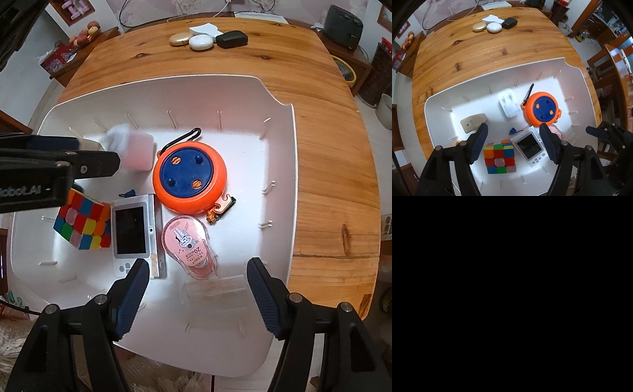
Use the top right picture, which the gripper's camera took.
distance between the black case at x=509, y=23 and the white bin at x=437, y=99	0.302 m.
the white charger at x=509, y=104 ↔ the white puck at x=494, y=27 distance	0.247 m.
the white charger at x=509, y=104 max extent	0.062 m.
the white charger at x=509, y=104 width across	0.037 m.
